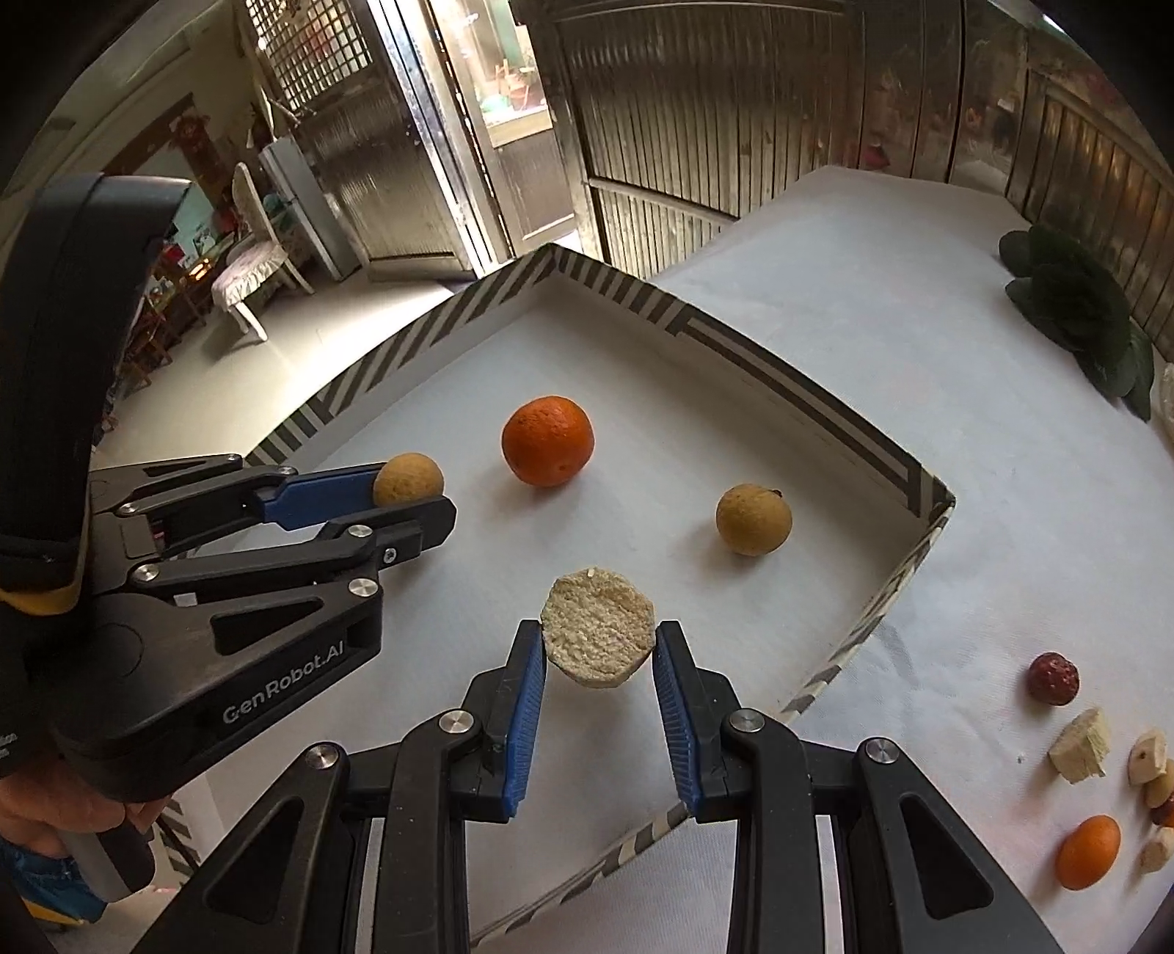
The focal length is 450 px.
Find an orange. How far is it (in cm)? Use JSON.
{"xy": [548, 439], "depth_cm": 15.2}
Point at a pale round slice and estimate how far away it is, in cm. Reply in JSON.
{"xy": [596, 621], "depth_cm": 11.6}
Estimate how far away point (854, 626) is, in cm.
12.5
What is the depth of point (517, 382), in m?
0.206
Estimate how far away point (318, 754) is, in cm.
6.2
